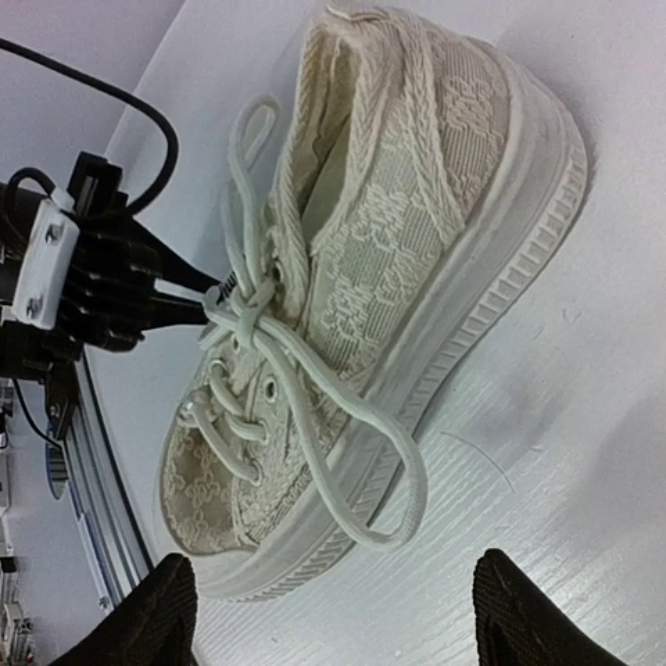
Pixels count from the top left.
Prompt: How far am I from the shoe located at (430,176), measured at the fingertips?
Response: 9.2 centimeters

